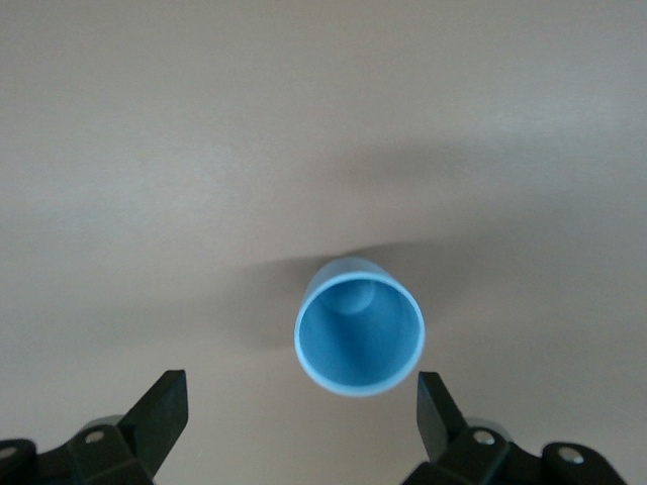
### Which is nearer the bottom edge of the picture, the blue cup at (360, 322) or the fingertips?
The fingertips

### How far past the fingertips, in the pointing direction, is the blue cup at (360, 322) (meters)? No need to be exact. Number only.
0.15

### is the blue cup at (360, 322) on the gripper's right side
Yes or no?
Yes

